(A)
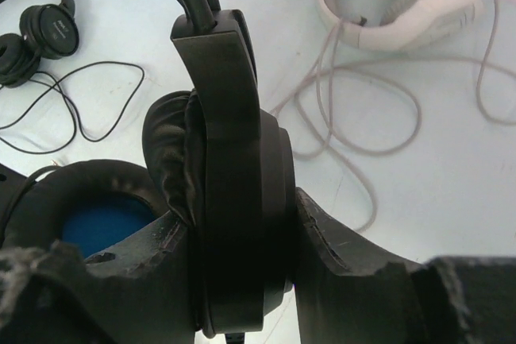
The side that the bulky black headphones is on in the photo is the left.
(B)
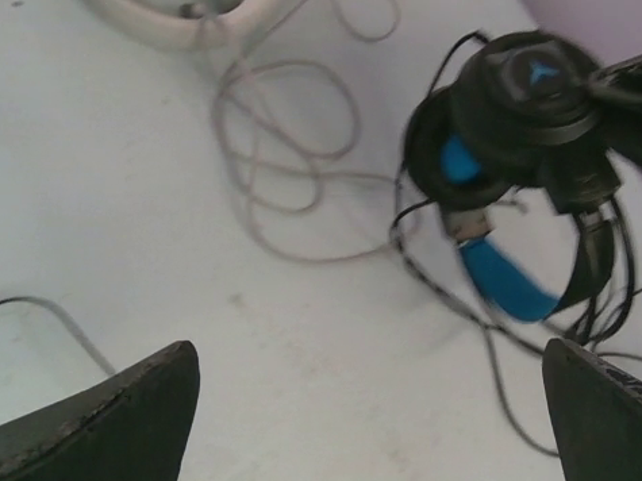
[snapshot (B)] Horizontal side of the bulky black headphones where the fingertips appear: left
